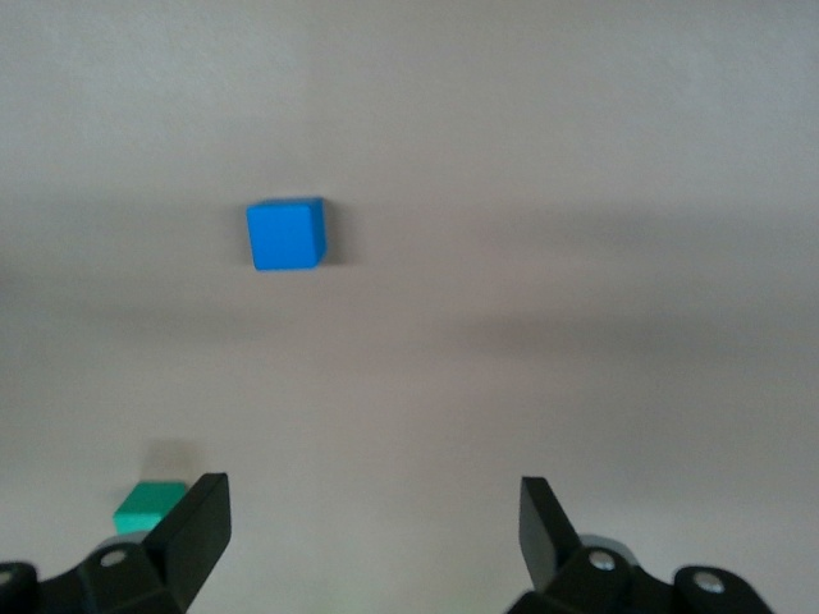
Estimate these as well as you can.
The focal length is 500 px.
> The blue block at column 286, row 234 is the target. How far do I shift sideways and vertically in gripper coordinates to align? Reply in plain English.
The alignment correction needed for the blue block at column 286, row 234 in the gripper's own frame is 3.2 inches left and 3.6 inches up.
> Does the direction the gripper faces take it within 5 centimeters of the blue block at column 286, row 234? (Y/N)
N
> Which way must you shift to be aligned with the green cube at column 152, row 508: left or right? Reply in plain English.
Aligning the TCP with the green cube at column 152, row 508 requires a shift to the left.
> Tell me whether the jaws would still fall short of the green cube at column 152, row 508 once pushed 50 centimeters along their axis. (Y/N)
N
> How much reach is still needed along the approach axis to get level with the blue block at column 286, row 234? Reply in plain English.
In the pointing direction, the distance still to close between the jaws and the blue block at column 286, row 234 is 8.7 inches.
